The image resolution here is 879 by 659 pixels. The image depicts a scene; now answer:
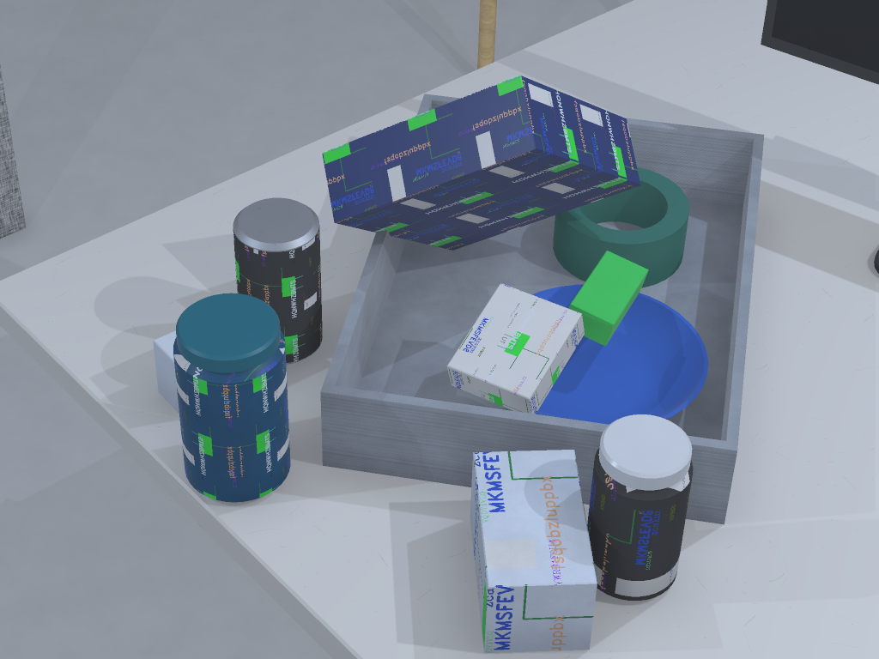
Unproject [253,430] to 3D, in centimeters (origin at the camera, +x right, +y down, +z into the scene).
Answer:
(-13.1, 7.1, 128.0)

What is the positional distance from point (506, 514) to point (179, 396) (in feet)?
0.81

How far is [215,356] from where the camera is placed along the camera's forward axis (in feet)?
4.05

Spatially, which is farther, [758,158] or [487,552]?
[758,158]

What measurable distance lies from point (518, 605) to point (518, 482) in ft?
0.32

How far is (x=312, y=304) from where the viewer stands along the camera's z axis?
1418mm

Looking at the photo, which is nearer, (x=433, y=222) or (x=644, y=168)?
(x=433, y=222)

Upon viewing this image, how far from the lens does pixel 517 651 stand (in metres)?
1.23

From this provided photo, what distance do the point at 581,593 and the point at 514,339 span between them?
0.780 ft

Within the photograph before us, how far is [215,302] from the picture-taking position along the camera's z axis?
1.28 meters

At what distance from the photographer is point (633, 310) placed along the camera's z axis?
146.3 centimetres

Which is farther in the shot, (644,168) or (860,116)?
(860,116)

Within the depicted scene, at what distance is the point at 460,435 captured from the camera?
131.3 cm

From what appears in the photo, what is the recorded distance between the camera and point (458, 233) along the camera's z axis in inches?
59.39

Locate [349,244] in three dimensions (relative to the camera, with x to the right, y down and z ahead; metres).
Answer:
(-0.077, -0.074, 1.566)

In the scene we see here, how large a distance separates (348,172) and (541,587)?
391 mm

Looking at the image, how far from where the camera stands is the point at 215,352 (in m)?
1.24

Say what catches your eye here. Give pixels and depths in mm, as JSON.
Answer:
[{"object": "jar", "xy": [233, 397], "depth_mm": 1254}]
